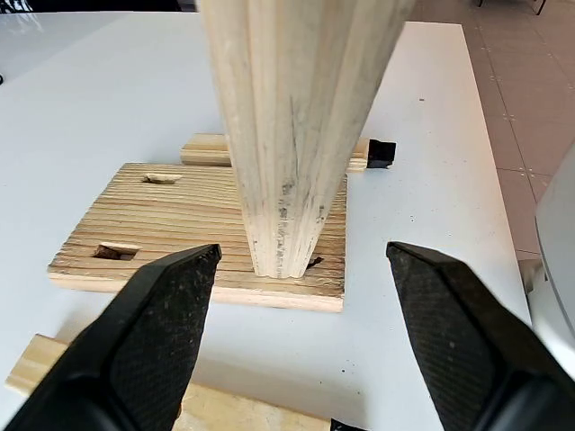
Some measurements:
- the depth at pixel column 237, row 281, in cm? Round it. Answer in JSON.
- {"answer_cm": 19}
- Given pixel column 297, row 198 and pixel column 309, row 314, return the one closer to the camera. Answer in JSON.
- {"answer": "pixel column 297, row 198"}
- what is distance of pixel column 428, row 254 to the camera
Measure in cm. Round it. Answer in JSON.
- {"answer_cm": 8}
